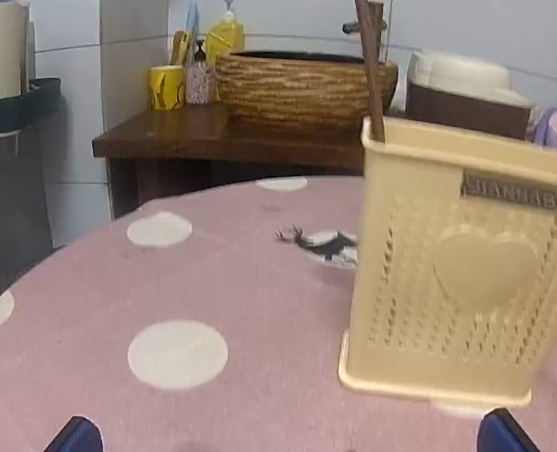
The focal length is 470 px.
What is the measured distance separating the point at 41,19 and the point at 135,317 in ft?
2.612

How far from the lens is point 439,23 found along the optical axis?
112.0cm

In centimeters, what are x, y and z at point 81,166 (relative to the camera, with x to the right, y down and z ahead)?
(-42.8, -13.9, 94.3)

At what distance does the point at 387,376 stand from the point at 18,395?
0.240 m

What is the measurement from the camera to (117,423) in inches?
9.55

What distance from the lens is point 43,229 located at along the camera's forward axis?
0.978 m

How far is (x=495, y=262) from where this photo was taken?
22.2cm

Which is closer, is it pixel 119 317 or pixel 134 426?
pixel 134 426

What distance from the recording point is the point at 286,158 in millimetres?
831

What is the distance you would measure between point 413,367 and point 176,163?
31.06 inches

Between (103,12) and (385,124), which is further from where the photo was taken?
(103,12)

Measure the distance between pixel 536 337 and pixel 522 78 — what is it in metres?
1.167

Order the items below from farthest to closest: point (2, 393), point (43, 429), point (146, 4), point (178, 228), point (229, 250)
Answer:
point (146, 4) > point (178, 228) > point (229, 250) > point (2, 393) > point (43, 429)

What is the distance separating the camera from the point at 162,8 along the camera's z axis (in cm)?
111.4

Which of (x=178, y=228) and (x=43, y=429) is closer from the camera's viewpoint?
(x=43, y=429)

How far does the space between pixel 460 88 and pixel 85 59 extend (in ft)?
2.344

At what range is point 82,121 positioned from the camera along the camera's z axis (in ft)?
2.959

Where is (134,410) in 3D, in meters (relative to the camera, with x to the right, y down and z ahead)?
(-0.088, 0.109, 0.253)

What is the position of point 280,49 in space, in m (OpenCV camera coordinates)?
(0.004, -0.481, 1.192)

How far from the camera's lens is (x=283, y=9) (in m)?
1.148

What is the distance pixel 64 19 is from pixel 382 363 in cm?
90.0

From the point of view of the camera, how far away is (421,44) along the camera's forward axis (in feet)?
3.776

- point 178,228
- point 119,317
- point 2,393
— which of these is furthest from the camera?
point 178,228
